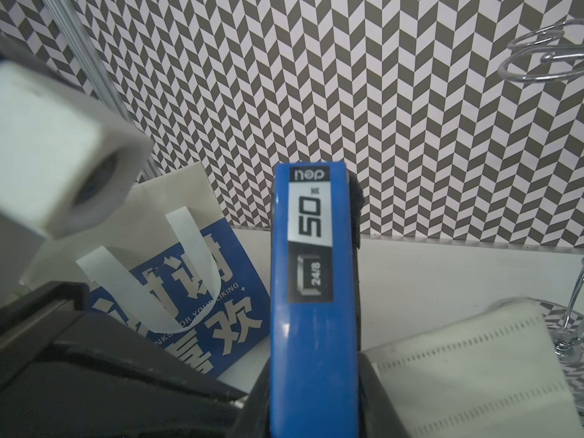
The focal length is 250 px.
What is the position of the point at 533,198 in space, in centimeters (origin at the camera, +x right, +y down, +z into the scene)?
(40.8, -3.2, 40.3)

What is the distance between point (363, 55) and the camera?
15.30 inches

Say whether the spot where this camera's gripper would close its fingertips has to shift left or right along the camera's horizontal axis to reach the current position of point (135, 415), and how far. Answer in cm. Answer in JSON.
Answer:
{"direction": "left", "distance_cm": 5.6}

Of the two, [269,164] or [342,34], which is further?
[269,164]

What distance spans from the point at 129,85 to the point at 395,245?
698 mm

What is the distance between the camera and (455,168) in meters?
0.425

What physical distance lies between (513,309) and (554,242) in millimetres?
511

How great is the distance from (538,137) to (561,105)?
44 millimetres

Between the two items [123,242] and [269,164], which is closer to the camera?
[123,242]

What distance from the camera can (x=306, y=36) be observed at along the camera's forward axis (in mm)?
402

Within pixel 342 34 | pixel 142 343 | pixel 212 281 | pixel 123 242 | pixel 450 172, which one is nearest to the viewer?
pixel 142 343

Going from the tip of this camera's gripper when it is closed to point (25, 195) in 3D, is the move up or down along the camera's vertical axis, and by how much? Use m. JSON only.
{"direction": "up", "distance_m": 0.059}

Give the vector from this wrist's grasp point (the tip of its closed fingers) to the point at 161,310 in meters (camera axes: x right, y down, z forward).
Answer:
(-0.155, 0.044, 0.187)

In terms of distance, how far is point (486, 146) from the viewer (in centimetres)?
39.2

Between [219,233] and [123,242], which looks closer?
[123,242]

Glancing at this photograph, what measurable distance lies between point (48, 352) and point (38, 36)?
2.368 ft

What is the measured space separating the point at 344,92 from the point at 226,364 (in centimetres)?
45.2

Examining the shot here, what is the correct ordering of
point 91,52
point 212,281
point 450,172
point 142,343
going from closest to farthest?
point 142,343 < point 212,281 < point 450,172 < point 91,52

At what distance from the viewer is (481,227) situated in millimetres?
456

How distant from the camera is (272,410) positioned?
64mm

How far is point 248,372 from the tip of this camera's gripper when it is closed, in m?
0.311

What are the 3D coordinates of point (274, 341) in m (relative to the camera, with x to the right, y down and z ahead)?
(-0.005, 0.032, 0.069)

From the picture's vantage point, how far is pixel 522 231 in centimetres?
43.4

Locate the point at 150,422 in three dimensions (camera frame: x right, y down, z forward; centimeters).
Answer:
(-4.4, 5.9, 7.5)

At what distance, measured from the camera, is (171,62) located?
0.509 meters

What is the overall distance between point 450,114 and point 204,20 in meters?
0.441

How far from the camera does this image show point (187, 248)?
28.7 centimetres
